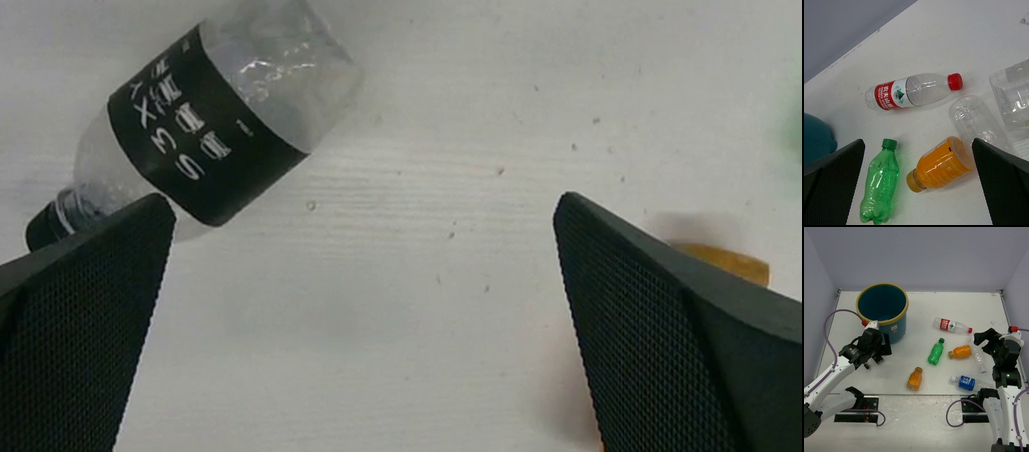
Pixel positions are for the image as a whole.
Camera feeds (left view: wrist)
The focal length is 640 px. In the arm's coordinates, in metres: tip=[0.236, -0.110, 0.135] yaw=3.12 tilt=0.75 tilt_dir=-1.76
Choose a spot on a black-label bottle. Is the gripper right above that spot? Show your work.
Black-label bottle: at (208, 144)
Where the gripper would land: (318, 154)
Gap right in the picture: about -0.040 m
Gap up in the picture: about 0.013 m
Picture right, in the arm's axes = (cos(yaw), sin(yaw)) = (cos(3.12), sin(3.12)) = (-1.000, 0.022)
Picture up, in the arm's axes = (-sin(yaw), cos(yaw)) = (-0.022, -1.000)
Move = gap right * picture right + gap up * picture up = -0.040 * (-1.000, 0.022) + 0.013 * (-0.022, -1.000) = (0.040, -0.014) m
Target = tip + move = (0.236, -0.110) + (0.040, -0.014) = (0.276, -0.124) m
Distance to move = sqrt(0.040^2 + (-0.014)^2) = 0.042 m
Lined up (within 0.02 m)? 0.042 >= 0.02, so no
